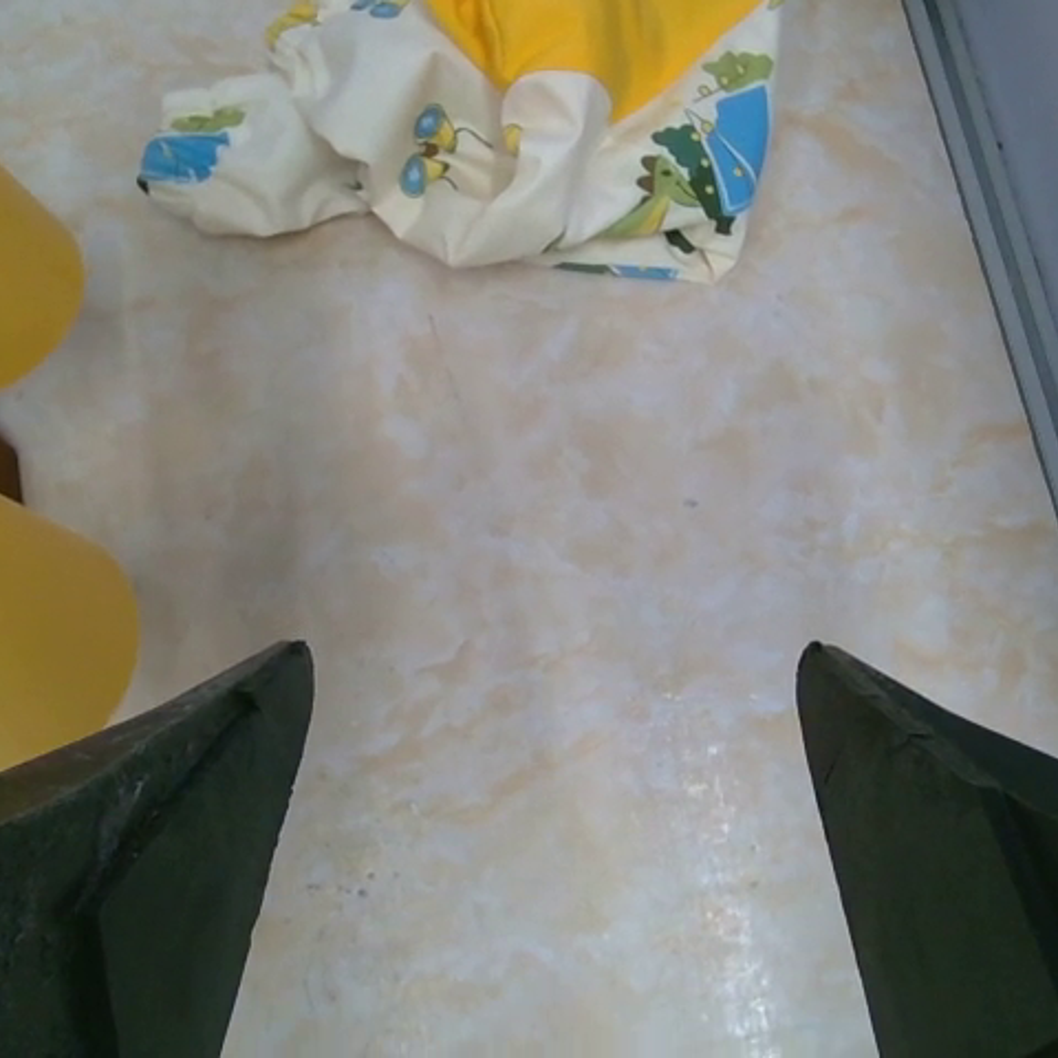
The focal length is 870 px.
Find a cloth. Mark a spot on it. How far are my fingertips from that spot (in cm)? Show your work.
Where the fingertips would meet: pixel (555, 653), depth ≈ 14.9 cm
Cloth: pixel (569, 133), depth ≈ 34.8 cm
Forward = object depth − fingertip depth = 34.8 − 14.9 = 19.9 cm
Right of the fingertips ≈ 0.1 cm
Down from the fingertips ≈ -18.3 cm
Distance = √(forward² + right² + down²) = √(19.9² + 0.1² + (-18.3)²) = 27.0 cm
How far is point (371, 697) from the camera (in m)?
0.372
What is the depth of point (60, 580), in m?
0.240
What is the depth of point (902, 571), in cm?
39.5
